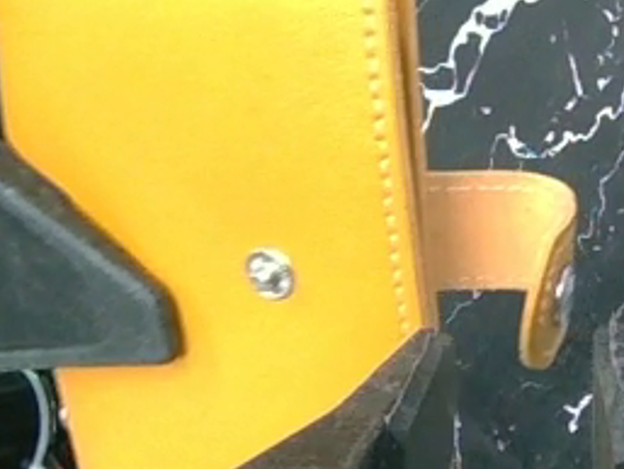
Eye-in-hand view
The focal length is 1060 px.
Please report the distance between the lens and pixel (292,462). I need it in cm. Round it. It's 10 centimeters away.
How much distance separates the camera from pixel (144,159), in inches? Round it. Depth: 7 inches.
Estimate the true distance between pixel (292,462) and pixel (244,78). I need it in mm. My estimate is 75 millimeters.
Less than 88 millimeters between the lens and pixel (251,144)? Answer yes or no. no
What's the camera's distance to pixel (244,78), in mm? Estimated at 158 millimeters.
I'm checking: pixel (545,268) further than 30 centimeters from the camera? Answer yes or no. no
